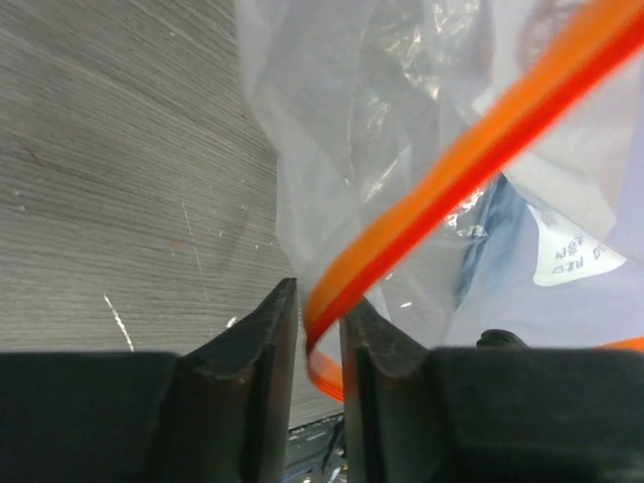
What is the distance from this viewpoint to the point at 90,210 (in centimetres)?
18.2

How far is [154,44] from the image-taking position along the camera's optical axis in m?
0.179

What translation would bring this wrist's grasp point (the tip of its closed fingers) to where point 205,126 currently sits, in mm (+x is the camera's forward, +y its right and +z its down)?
(64, -61, -80)

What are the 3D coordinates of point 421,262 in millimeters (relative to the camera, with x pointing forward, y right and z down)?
(525, 132, 25)

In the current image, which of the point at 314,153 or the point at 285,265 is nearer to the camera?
the point at 314,153

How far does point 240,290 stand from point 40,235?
132 mm

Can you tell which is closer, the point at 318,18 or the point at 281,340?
the point at 281,340

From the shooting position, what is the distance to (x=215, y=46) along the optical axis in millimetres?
202

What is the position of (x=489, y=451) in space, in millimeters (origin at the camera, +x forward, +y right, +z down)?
(31, 13, 16)

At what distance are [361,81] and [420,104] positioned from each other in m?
0.084

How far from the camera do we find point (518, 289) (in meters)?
0.774

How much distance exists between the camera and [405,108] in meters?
0.337

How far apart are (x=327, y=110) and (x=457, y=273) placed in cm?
47.5

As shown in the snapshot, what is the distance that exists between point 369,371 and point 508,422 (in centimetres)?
4.2

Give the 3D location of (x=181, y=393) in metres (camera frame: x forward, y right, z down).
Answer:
(0.042, -0.015, 0.016)

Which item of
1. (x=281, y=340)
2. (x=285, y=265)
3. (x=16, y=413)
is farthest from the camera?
(x=285, y=265)

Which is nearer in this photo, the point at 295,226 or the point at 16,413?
the point at 16,413

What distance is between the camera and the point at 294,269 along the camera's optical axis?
0.317 m

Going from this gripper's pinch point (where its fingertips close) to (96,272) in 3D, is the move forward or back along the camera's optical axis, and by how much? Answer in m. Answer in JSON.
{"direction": "forward", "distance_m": 0.045}

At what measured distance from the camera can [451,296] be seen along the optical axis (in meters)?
0.691

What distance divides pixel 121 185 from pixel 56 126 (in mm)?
37

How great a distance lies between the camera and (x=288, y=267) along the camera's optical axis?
311 mm

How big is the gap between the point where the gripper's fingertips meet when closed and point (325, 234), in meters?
0.178

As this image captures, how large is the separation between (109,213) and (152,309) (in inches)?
2.54

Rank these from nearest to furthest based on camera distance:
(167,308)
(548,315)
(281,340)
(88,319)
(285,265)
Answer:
1. (281,340)
2. (88,319)
3. (167,308)
4. (285,265)
5. (548,315)

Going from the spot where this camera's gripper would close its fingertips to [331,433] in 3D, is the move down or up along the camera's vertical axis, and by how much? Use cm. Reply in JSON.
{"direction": "down", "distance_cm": 21.9}

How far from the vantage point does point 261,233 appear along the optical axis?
27.4 centimetres
